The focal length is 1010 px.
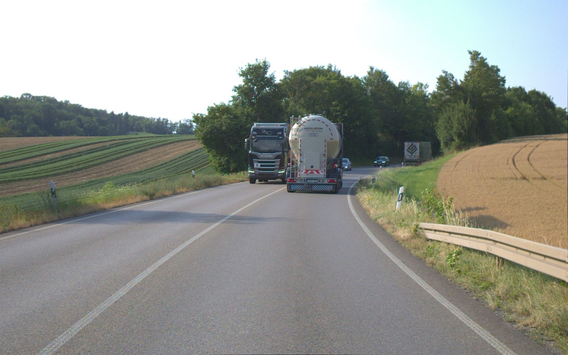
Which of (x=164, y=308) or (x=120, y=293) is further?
(x=120, y=293)

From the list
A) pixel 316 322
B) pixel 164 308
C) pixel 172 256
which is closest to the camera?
pixel 316 322

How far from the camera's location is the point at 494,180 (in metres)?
74.4

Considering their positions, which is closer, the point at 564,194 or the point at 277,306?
the point at 277,306

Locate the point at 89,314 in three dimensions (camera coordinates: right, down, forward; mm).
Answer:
(-1913, 1384, 10047)

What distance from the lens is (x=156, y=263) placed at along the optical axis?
15.3 metres

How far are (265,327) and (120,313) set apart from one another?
1571 mm

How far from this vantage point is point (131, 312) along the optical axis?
33.6 feet

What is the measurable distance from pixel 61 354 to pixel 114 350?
1.48ft

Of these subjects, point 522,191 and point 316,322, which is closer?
point 316,322

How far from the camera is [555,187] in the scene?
222ft

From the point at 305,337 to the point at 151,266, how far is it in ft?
20.0

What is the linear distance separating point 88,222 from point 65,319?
15360mm

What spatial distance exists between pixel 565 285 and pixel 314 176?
3735 cm

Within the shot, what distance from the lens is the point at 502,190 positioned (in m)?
66.9

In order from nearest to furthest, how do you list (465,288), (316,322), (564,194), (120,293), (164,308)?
(316,322), (164,308), (120,293), (465,288), (564,194)

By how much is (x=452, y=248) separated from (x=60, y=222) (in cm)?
1139

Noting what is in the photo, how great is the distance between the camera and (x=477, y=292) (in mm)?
12563

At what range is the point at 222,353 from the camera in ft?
26.3

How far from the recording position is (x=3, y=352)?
26.4 ft

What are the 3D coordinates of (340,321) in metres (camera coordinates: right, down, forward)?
(0.57, 1.43, 9.87)

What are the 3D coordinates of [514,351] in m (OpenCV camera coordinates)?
(1.95, 1.48, 8.49)

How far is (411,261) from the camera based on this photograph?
16152mm
